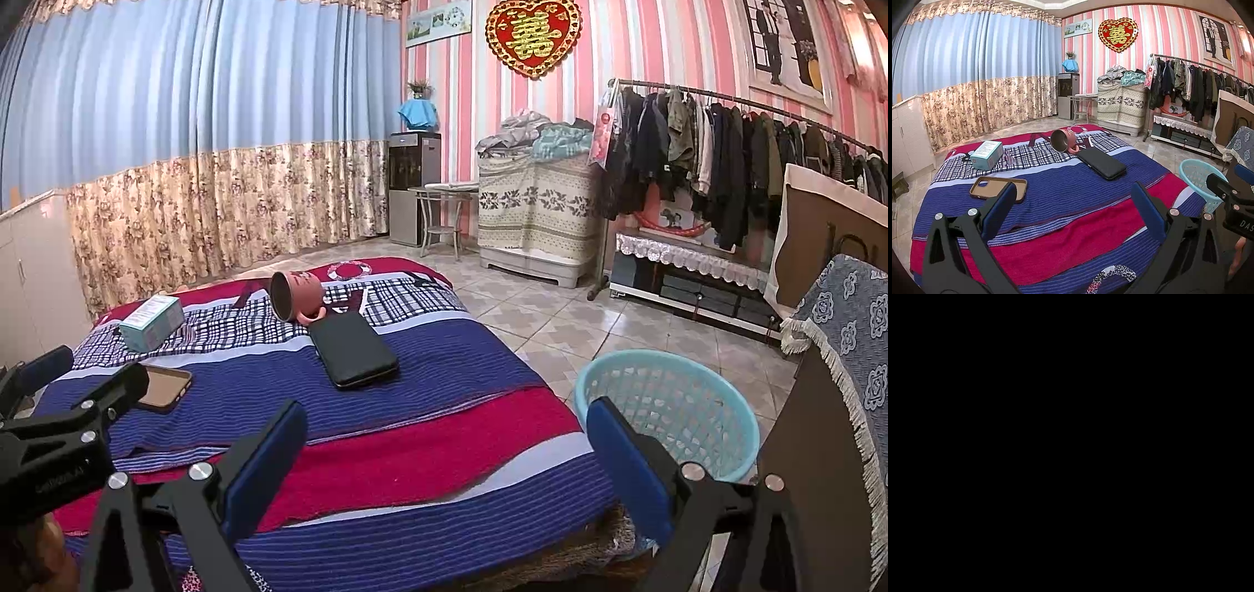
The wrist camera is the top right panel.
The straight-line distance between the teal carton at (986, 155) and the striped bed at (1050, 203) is 24.4 centimeters.
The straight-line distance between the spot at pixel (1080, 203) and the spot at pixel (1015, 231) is 14.5 centimeters.
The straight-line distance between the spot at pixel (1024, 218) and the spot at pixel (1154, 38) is 286.3 centimeters.
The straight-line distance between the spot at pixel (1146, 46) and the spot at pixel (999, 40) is 260.9 centimeters.
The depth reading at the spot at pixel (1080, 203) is 27.5 centimeters.
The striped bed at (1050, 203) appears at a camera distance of 27.0 centimeters.
